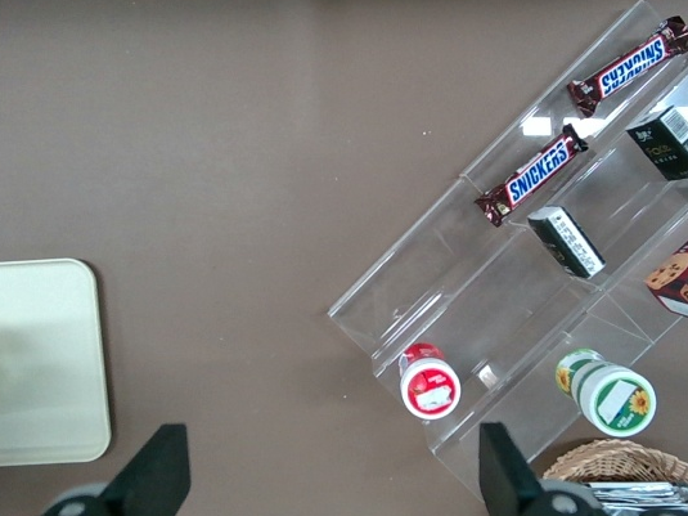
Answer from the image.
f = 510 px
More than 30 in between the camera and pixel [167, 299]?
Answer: no
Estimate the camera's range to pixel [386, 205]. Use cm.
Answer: 61.7
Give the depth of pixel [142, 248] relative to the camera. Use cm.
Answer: 63.0
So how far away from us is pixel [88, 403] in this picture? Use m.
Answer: 0.648
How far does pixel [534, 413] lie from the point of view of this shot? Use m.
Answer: 0.529
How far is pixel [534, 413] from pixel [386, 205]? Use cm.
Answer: 28.5
